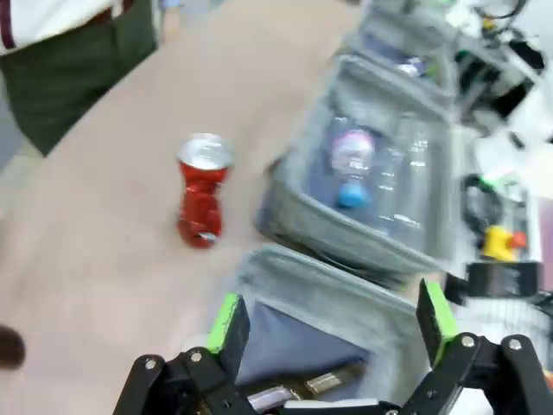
The camera depth at point x=12, y=296 is 10.6 inches.
Comparing point x=338, y=225 and point x=324, y=15, the more distant object is point x=324, y=15.
Comparing point x=486, y=143 and point x=58, y=356, the smaller distance from the camera belongs to point x=58, y=356.
The estimated depth of point x=379, y=242 from the camera is 11.8 inches.
Looking through the camera, point x=223, y=49 is about 20.4 inches away.
